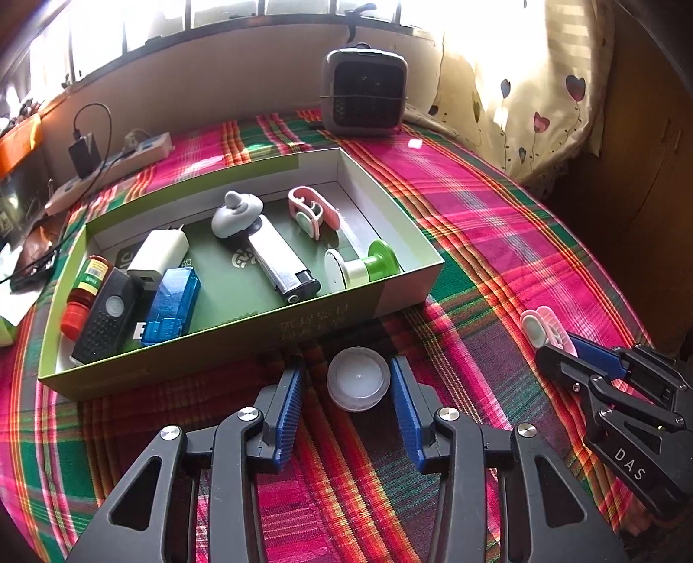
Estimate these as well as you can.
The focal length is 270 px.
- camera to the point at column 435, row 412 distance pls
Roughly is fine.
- 8 centimeters
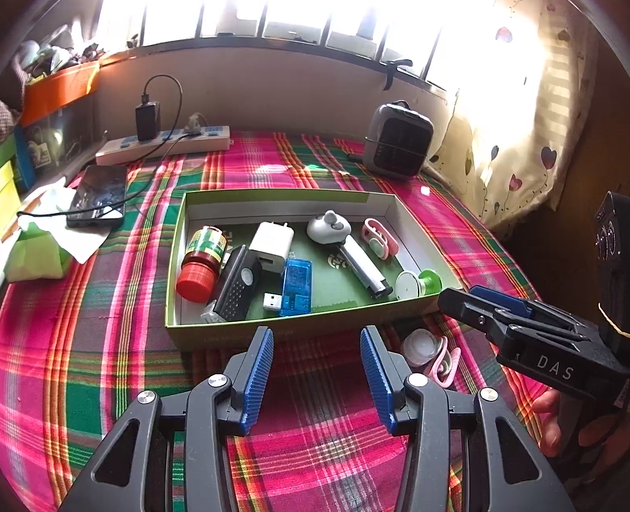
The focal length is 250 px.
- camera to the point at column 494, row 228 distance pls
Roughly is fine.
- 56 centimeters
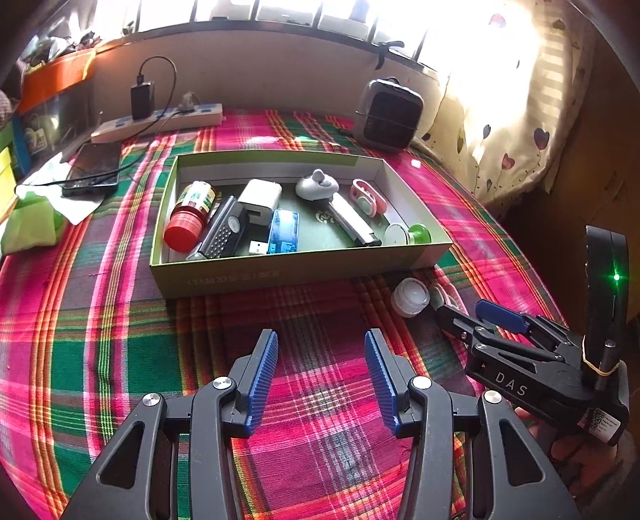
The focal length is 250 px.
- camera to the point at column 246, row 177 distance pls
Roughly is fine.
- 24 centimeters
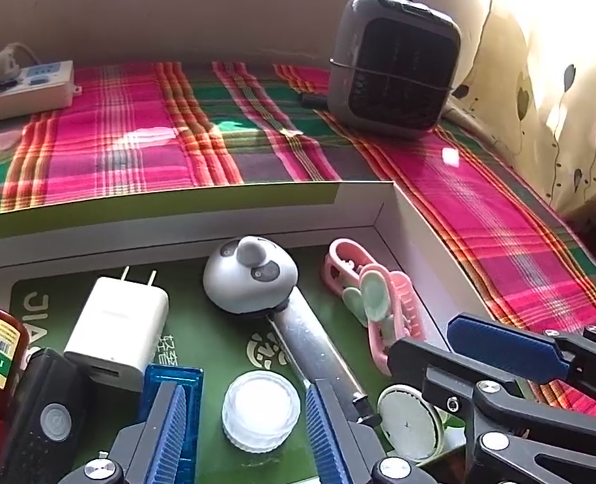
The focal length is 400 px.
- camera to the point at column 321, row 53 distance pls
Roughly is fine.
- 51 centimeters
